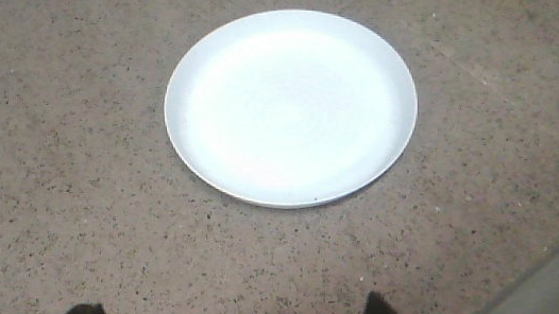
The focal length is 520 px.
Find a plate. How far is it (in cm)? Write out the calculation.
Pixel: (291, 104)
Edges: (165, 108), (416, 108)
Span in the image = 416 - 165 = 251 px
True span: about 18.2 cm
Depth = focal length * true span / span in the image = 520 * 18.2 / 251 = 37.7 cm
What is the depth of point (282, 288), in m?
0.338
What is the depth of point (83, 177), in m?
0.389
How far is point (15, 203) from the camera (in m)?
0.383
